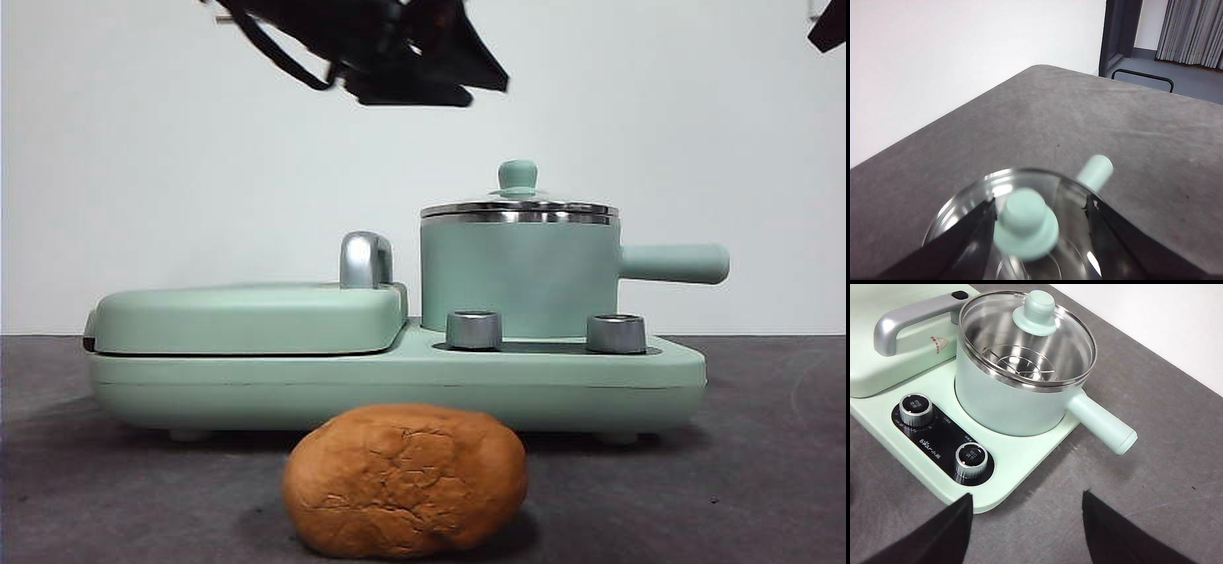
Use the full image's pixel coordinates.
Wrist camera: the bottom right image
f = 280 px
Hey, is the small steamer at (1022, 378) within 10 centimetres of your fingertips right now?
nope
